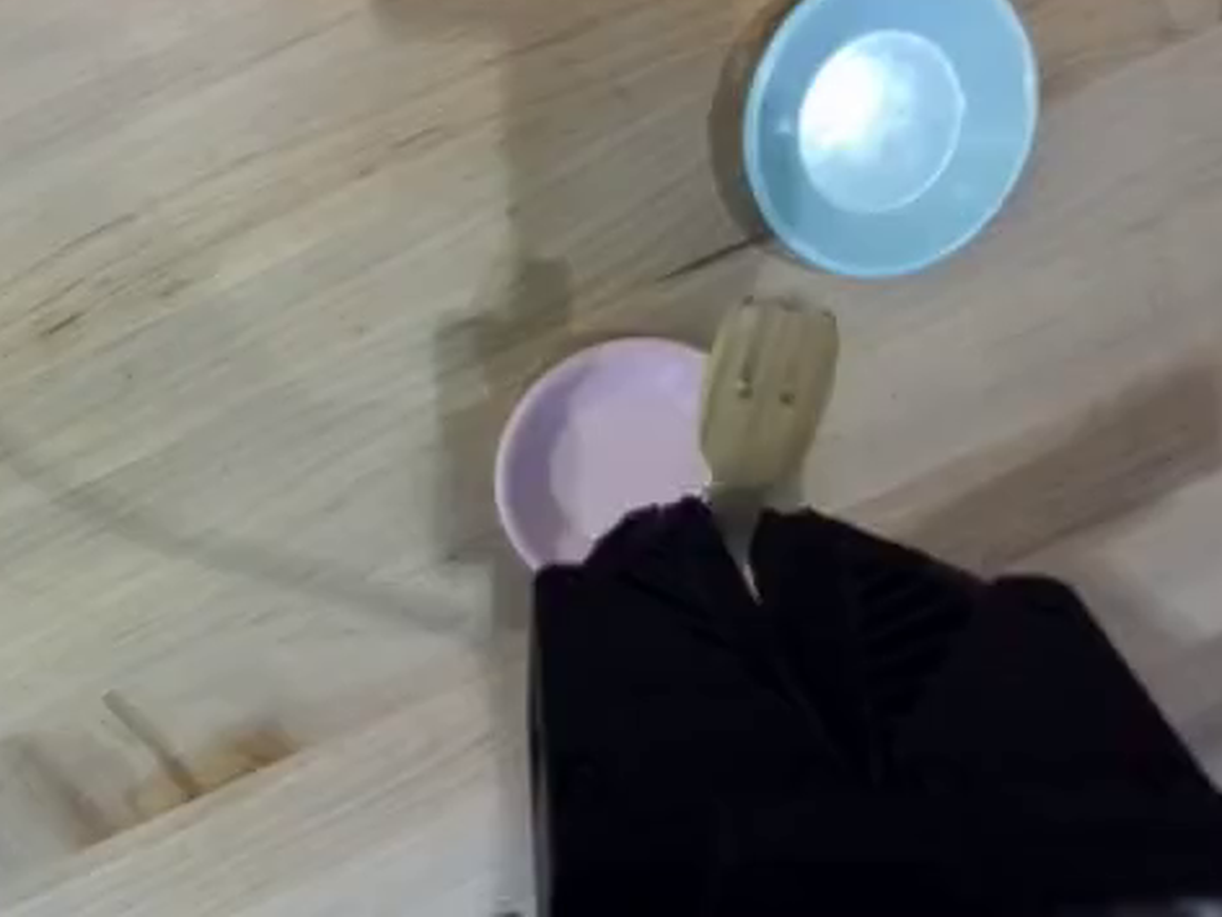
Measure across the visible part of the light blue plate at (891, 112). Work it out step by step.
Actual size ≈ 7.8 cm
Edges: (744, 130), (1034, 130)
Size in the image = 1034 − 744 = 290 px
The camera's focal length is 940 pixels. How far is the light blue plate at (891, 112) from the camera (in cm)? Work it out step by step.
Distance = focal length × actual size ÷ size in the image = 940 × 7.8 ÷ 290 = 25.3 cm
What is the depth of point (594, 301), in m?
0.259
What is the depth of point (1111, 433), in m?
0.296
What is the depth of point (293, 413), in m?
0.259
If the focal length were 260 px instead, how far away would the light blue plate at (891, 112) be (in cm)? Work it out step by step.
Distance = focal length × actual size ÷ size in the image = 260 × 7.8 ÷ 290 = 7.0 cm
